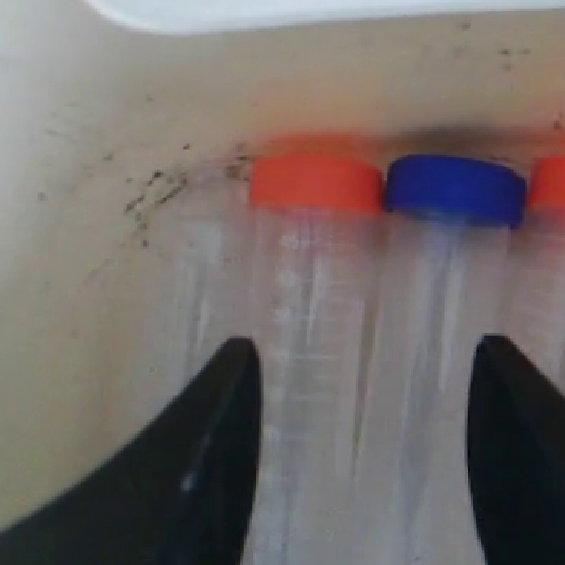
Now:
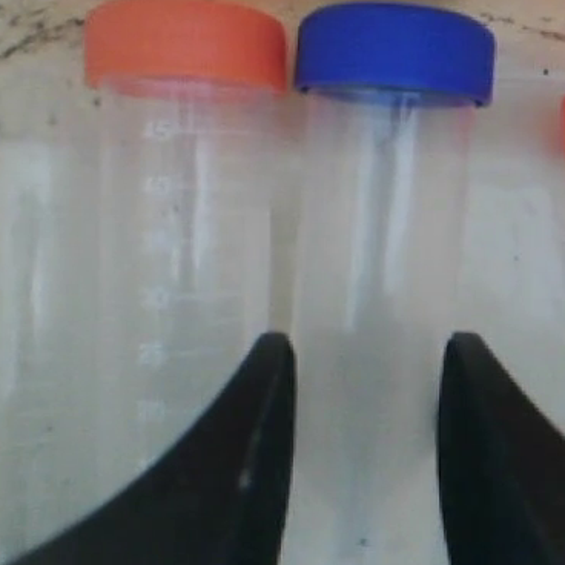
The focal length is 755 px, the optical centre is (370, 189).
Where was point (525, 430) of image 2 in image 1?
on the gripper
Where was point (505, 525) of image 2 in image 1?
on the gripper
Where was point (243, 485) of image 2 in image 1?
on the gripper
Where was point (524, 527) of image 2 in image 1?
on the gripper
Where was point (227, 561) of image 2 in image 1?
on the gripper
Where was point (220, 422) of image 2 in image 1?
on the gripper
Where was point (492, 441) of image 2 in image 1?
on the gripper
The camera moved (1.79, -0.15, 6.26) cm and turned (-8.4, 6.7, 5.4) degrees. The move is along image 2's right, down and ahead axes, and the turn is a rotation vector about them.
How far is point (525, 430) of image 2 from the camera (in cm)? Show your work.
In image 1: it moves with the camera, so can't triangulate
Depth: about 8.9 cm
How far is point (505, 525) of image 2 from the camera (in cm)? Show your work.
In image 1: it moves with the camera, so can't triangulate
Depth: about 7.6 cm
